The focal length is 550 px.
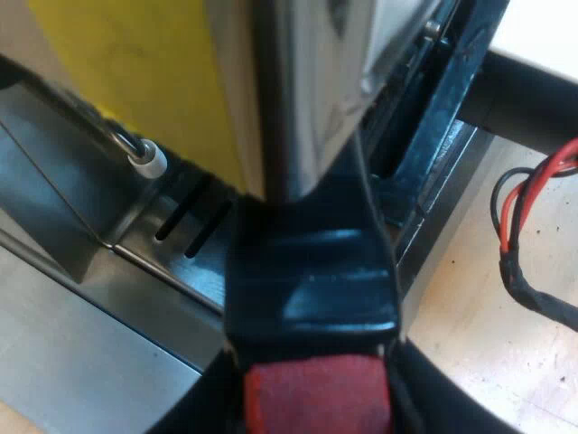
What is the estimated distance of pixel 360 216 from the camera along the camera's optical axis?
3.23 inches

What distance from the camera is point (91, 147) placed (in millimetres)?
204

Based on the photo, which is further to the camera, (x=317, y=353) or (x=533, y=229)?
(x=533, y=229)

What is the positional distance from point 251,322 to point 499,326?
9.53 inches

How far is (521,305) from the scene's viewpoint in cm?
29.3

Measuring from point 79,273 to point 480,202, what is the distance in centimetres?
21.9

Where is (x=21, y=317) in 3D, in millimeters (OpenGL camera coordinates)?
(-116, -37, -233)

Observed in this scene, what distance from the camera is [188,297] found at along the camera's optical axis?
234 millimetres

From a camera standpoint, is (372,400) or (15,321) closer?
(372,400)

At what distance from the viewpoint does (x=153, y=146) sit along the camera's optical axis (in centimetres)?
22.2

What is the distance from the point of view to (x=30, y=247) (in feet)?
0.781

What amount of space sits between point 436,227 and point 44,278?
0.578 ft

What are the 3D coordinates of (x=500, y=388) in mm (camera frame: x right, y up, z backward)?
(102, -78, -275)

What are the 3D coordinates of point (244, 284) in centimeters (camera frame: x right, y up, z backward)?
(-0.8, -0.8, -7.9)

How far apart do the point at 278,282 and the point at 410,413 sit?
0.090 feet

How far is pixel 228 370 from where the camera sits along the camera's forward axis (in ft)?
0.296

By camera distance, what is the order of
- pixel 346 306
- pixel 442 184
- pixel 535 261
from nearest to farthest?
1. pixel 346 306
2. pixel 442 184
3. pixel 535 261

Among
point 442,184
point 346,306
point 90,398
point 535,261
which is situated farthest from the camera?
point 535,261

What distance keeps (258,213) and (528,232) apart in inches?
10.49

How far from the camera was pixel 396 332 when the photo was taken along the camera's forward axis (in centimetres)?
8.0

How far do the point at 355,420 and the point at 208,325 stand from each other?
0.526 ft

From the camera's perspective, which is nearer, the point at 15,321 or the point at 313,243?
the point at 313,243

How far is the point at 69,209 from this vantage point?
21.2cm
